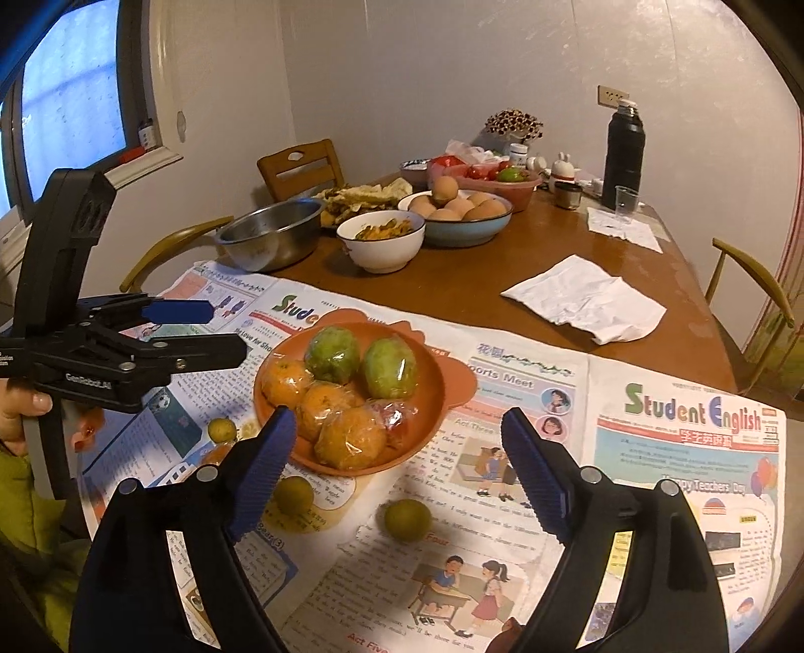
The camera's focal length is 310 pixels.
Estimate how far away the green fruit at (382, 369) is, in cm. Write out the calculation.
True size ≈ 3.8 cm
Edge pixels: (363, 372), (416, 364)
Size in pixels = √((416 − 363)² + (372 − 364)²) = 54 px
Distance = focal length × true size ÷ size in pixels = 310 × 3.8 ÷ 54 = 21.8 cm
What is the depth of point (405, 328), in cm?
26.2
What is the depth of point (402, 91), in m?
0.917
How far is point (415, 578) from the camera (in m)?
0.131
